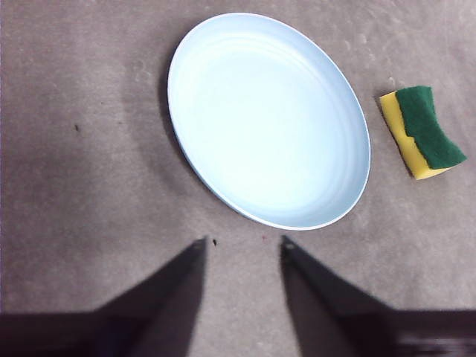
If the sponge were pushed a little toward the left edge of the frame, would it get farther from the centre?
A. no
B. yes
A
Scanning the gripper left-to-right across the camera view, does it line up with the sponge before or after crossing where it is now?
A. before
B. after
B
